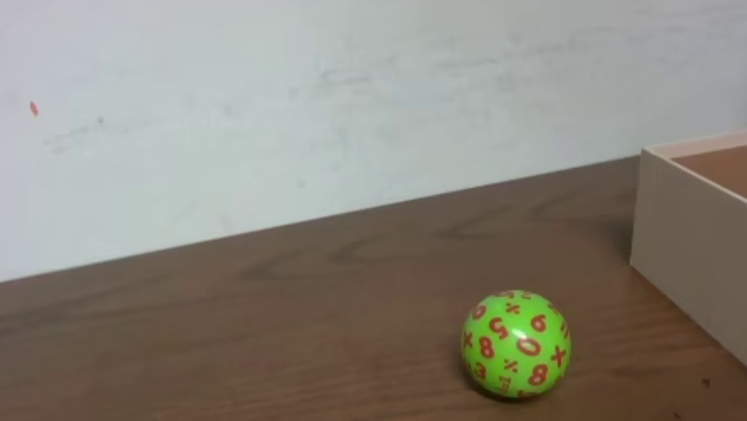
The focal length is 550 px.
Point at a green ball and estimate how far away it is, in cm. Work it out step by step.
Position in the image: (516, 332)
Endpoints: (461, 343), (570, 343)
Span in the image = 570 - 461 = 109 px
Physical span ≈ 6.3 cm
Depth = focal length * physical span / span in the image = 550 * 6.3 / 109 = 31.8 cm
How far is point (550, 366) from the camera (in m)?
0.313
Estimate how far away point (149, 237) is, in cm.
58.9
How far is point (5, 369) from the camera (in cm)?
44.1
